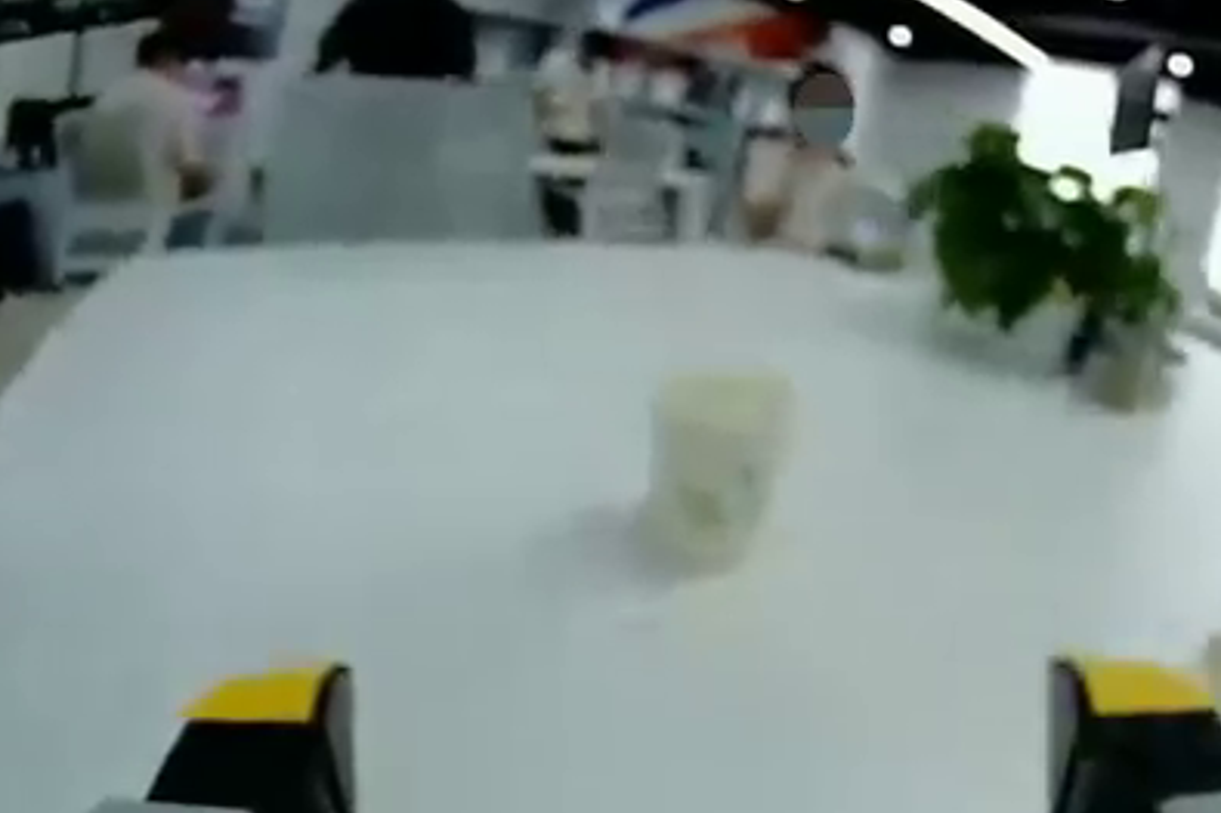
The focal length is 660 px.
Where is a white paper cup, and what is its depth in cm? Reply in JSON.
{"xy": [721, 425], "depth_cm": 29.6}
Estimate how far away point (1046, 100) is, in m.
4.97
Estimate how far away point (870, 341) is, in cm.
78.5
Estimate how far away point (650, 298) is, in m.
0.81
